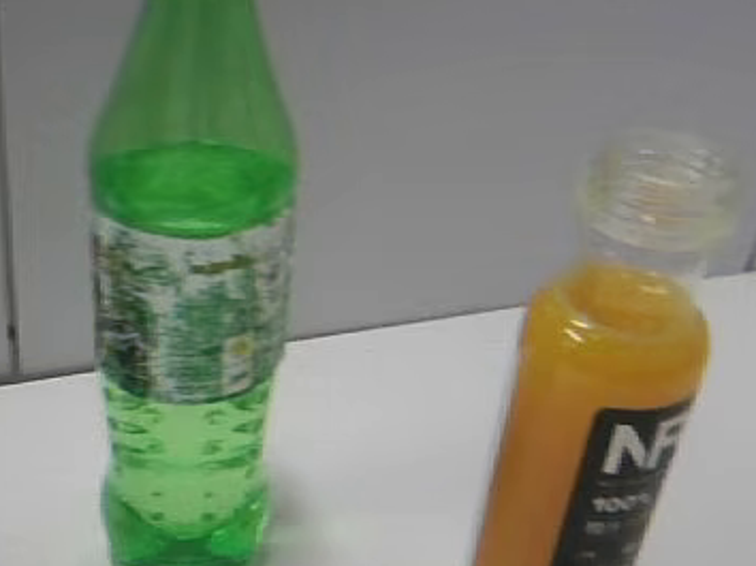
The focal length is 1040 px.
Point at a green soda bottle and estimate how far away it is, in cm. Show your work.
Pixel: (191, 152)
Edge pixels: (92, 240), (291, 240)
Span in pixels = 291 − 92 = 199 px
Actual span ≈ 6.5 cm
Distance = focal length × actual span / span in pixels = 1040 × 6.5 / 199 = 34.0 cm
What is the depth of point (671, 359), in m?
0.320
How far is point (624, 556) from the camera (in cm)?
37.5
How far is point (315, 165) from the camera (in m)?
0.543
